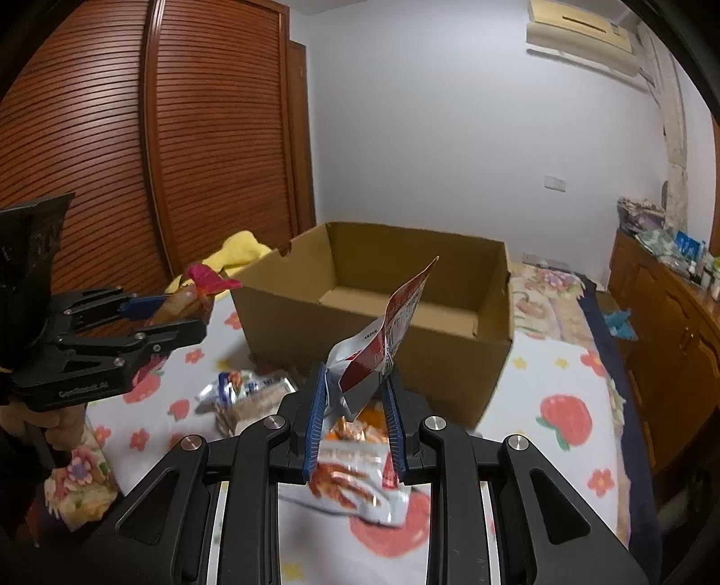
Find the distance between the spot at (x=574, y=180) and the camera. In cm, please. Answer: The camera is 132.2 cm from the spot at (x=574, y=180).
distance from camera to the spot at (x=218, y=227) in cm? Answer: Looks like 94.5 cm.
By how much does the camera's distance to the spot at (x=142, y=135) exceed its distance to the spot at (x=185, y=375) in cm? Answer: By about 23.7 cm.
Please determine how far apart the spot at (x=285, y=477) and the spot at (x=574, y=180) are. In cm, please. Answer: 217.2 cm or so.
